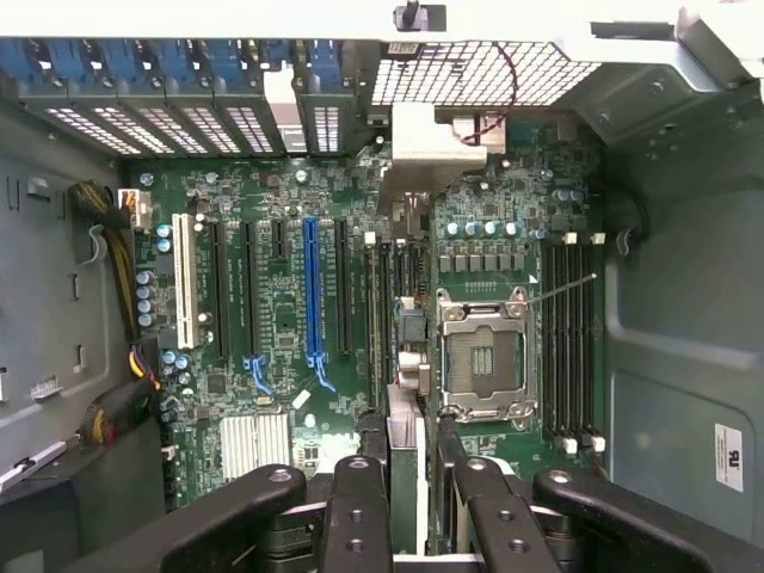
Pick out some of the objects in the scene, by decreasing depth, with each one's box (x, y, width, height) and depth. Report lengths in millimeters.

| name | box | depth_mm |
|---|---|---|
| black RAM slot | [581, 247, 13, 180] | 335 |
| black RAM slot | [542, 245, 15, 194] | 333 |
| silver CPU socket | [437, 286, 100, 144] | 327 |
| black RAM slot | [378, 244, 15, 142] | 320 |
| black RAM slot | [364, 246, 17, 162] | 318 |
| black RAM slot | [393, 245, 12, 52] | 317 |
| green motherboard | [129, 123, 474, 384] | 315 |
| black RAM slot | [334, 220, 18, 135] | 314 |
| black RAM slot | [209, 223, 21, 135] | 310 |
| blue PCIe slot | [302, 218, 35, 175] | 308 |
| black RAM slot | [271, 220, 17, 40] | 307 |
| black RAM slot | [240, 222, 20, 134] | 306 |
| white PCI slot | [172, 214, 29, 135] | 297 |
| black cable bundle | [68, 180, 70, 161] | 239 |

